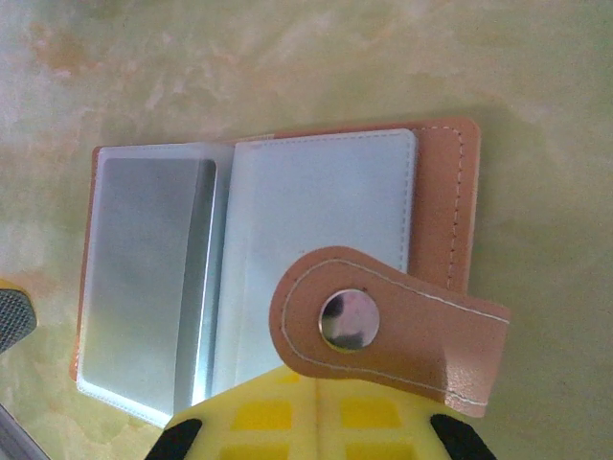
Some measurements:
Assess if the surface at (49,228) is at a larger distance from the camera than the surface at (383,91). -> Yes
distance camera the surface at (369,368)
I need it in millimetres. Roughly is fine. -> Around 77 mm
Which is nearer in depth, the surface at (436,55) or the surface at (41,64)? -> The surface at (436,55)
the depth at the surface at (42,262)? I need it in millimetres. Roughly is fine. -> Around 198 mm
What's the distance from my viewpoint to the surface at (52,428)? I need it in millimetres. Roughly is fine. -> Around 184 mm
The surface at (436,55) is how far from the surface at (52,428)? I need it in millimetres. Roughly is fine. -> Around 234 mm
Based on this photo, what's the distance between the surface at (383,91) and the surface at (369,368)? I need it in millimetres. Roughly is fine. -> Around 73 mm
